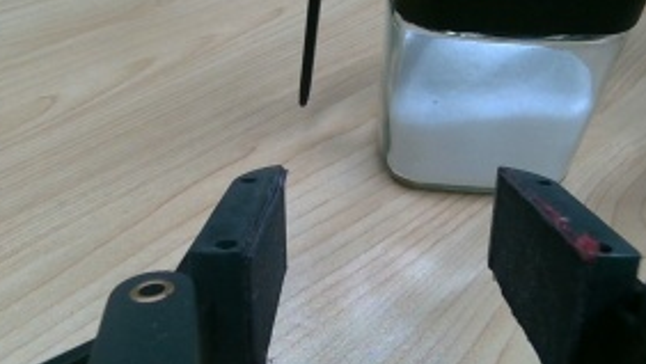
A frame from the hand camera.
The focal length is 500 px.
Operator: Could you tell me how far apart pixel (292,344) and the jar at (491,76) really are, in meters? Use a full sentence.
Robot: The distance separating pixel (292,344) and the jar at (491,76) is roughly 0.103 m.
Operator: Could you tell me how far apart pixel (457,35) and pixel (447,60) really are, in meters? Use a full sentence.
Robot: The distance separating pixel (457,35) and pixel (447,60) is roughly 0.015 m.
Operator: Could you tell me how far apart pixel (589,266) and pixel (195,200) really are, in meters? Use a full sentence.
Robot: The distance separating pixel (589,266) and pixel (195,200) is roughly 0.146 m.
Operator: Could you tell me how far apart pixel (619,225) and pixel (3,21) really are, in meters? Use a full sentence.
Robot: The distance separating pixel (619,225) and pixel (3,21) is roughly 0.332 m.
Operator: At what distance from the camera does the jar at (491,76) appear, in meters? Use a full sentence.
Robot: The jar at (491,76) has a depth from the camera of 0.157 m.
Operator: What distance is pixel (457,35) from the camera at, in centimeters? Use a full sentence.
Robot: From the lens, pixel (457,35) is about 14.1 cm away.
